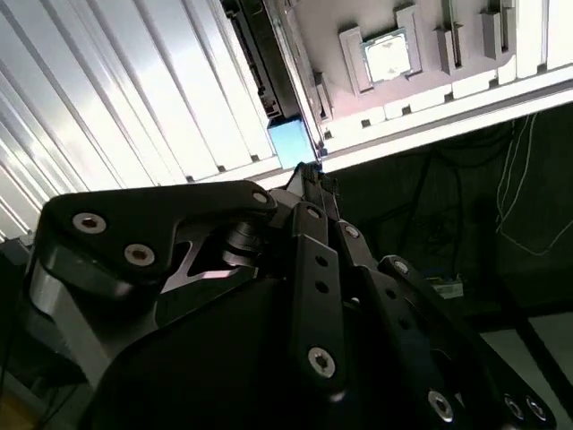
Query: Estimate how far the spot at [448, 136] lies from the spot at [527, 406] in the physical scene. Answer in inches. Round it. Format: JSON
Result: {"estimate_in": 12}
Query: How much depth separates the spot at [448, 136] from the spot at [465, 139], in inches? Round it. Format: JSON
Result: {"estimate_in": 33}
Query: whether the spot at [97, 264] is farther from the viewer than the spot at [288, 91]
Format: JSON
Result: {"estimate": false}
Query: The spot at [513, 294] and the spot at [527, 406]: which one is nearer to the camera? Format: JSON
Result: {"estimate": "spot at [527, 406]"}
